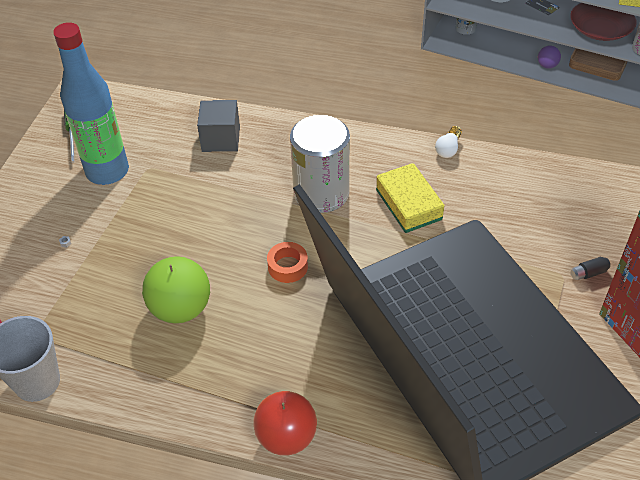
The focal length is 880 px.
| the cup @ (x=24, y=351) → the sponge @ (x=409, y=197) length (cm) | 49.9 |
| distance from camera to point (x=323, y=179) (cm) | 108.7 |
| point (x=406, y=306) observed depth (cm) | 102.6 |
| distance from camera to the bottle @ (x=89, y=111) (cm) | 108.4 |
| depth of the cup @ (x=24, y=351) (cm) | 98.1 |
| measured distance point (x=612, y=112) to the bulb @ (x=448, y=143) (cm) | 147.8 |
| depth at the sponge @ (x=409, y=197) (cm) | 111.8 |
